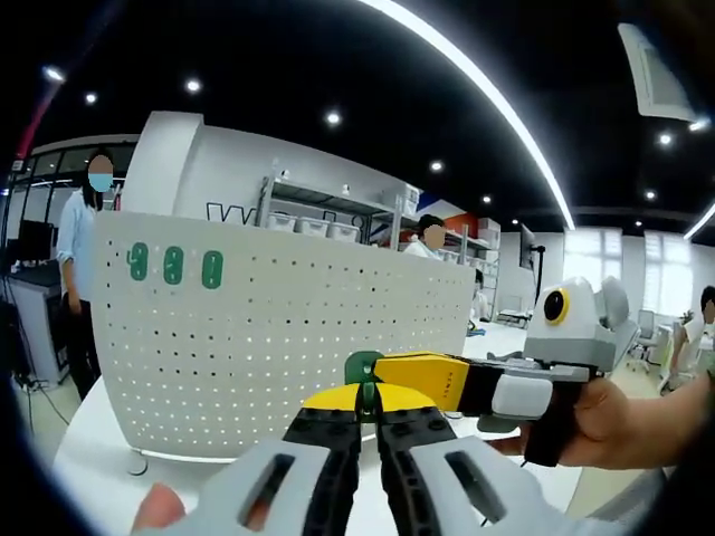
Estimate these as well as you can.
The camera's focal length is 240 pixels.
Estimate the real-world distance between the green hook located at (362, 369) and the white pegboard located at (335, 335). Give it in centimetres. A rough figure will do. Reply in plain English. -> It's about 22 cm.
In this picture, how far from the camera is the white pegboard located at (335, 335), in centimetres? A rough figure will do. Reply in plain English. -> About 33 cm from the camera.
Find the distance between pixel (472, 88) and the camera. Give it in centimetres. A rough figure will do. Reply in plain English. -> Close to 168 cm.
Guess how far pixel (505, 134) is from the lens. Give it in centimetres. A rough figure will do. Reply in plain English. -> That's 226 cm.
